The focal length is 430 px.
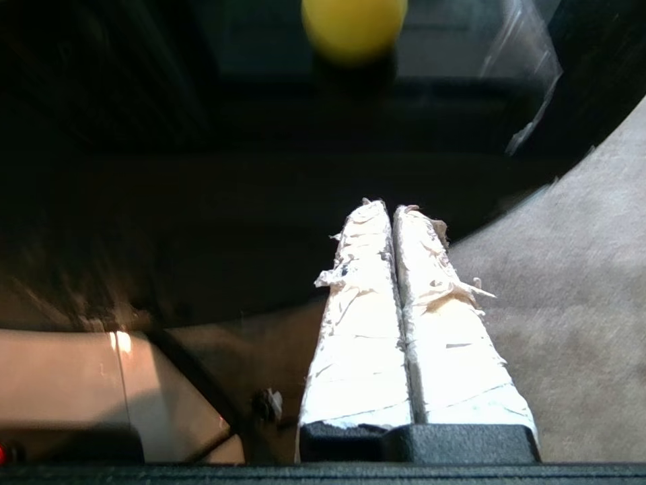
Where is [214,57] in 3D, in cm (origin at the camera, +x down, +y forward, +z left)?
(-11.8, 28.2, 6.9)

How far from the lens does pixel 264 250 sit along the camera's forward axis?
0.249 m

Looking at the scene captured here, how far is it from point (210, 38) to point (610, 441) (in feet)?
2.340

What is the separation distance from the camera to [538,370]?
2.066 ft

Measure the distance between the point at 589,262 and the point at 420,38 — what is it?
55.7cm

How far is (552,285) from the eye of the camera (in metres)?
0.666

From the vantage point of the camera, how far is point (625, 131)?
0.739m

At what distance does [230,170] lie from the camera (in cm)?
26.2

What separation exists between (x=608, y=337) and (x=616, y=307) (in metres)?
0.051

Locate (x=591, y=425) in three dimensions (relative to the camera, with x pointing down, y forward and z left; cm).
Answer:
(26.7, 60.1, -39.1)

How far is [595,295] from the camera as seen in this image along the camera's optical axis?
25.80 inches

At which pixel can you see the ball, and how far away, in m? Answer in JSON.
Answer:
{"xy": [353, 27], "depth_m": 0.269}

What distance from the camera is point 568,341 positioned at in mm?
638

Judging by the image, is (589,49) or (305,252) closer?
(305,252)

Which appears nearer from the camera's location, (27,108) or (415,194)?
(415,194)

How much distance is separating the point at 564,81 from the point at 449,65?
81mm

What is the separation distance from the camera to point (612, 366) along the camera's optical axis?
622 mm
